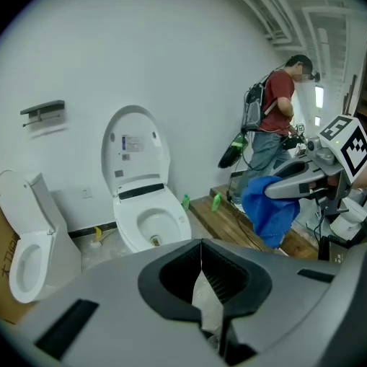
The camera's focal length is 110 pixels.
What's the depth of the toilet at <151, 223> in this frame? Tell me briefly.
I'd estimate 31.7 inches.
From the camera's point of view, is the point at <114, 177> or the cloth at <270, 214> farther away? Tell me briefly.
The more distant is the point at <114, 177>.
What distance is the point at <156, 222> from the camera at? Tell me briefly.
Around 32.1 inches.
